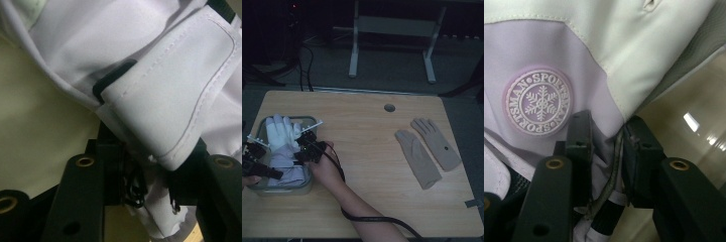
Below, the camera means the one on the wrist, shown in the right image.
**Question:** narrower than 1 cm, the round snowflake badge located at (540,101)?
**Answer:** nope

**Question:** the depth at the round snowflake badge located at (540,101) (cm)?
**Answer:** I'd say 8.5 cm.

